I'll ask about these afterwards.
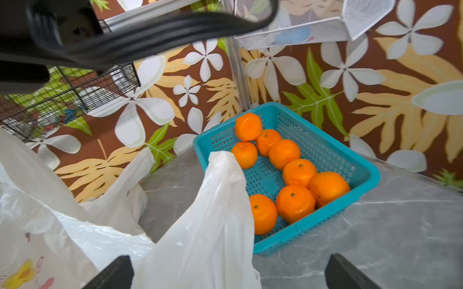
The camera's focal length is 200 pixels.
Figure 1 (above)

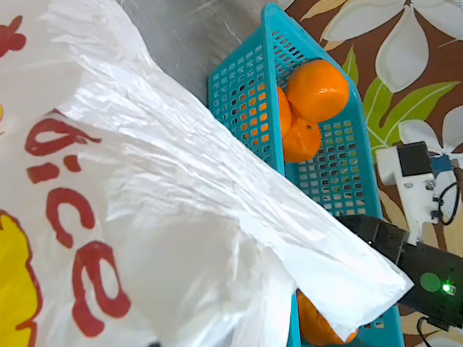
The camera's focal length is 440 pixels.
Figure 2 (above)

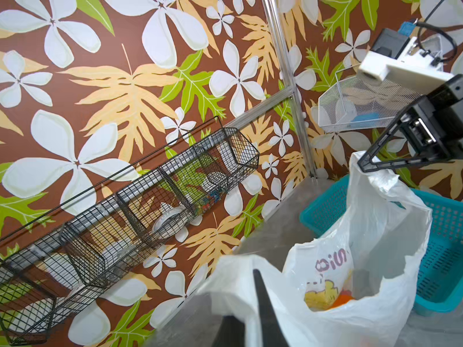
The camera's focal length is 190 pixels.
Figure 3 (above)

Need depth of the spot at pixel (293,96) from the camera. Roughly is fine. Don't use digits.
Seventy-nine centimetres.

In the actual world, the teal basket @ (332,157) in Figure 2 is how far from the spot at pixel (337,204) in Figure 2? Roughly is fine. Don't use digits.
Six centimetres.

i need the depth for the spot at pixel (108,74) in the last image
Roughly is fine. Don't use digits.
Forty-eight centimetres.

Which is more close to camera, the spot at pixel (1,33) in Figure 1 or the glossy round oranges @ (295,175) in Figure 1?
The spot at pixel (1,33) in Figure 1.

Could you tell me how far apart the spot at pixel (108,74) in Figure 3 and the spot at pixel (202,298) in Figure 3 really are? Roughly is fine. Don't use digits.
Sixty-four centimetres.

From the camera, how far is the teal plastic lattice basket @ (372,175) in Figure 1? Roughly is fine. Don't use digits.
Thirty-two centimetres.

